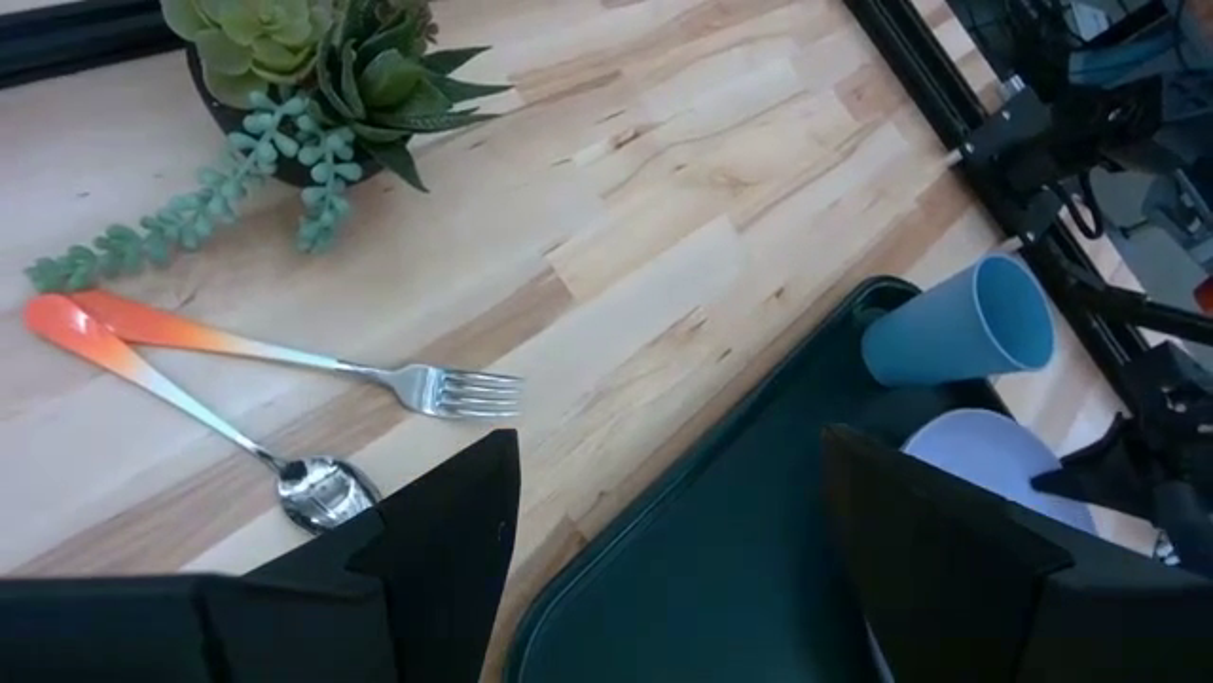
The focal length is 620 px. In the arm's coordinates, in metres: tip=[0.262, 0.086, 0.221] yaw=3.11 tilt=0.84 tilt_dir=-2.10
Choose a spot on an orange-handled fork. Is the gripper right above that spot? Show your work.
Orange-handled fork: at (419, 389)
Spot straight below the gripper: (415, 537)
Gap right in the image ≈ -0.005 m
Gap up in the image ≈ 0.074 m
Image right, in the arm's axes = (cos(yaw), sin(yaw)) = (cos(3.11), sin(3.11)) = (-1.000, 0.032)
Image up, in the arm's axes = (-sin(yaw), cos(yaw)) = (-0.032, -1.000)
Move = gap right * image right + gap up * image up = -0.005 * (-1.000, 0.032) + 0.074 * (-0.032, -1.000) = (0.003, -0.074) m
Goal = tip + move = (0.262, 0.086) + (0.003, -0.074) = (0.265, 0.012) m
Length of the move = sqrt(0.003^2 + (-0.074)^2) = 0.074 m
Lined up (within 0.02 m)? 0.074 >= 0.02, so no
